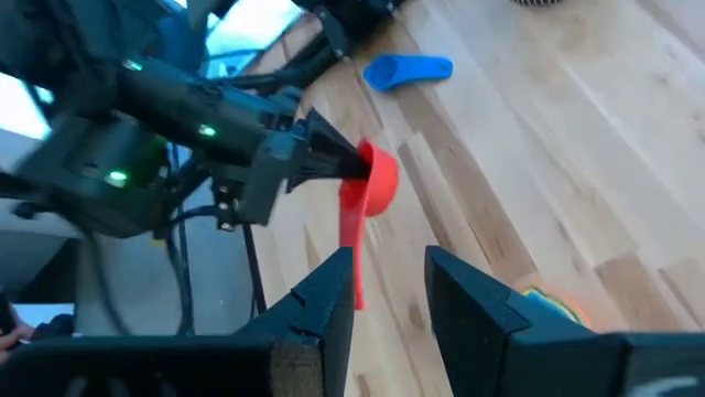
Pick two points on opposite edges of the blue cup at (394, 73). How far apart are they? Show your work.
Physical span ≈ 13.8 cm
Edges: (362, 73), (452, 73)
Span in the image = 452 - 362 = 90 px
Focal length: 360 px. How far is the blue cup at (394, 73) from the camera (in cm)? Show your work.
Depth = focal length · physical span / span in the image = 360 · 13.8 / 90 = 55.2 cm
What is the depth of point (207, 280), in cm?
222.3
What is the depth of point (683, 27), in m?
0.349
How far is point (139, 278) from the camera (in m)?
2.772
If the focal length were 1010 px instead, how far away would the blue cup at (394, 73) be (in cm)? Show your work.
Depth = focal length · physical span / span in the image = 1010 · 13.8 / 90 = 154.9 cm
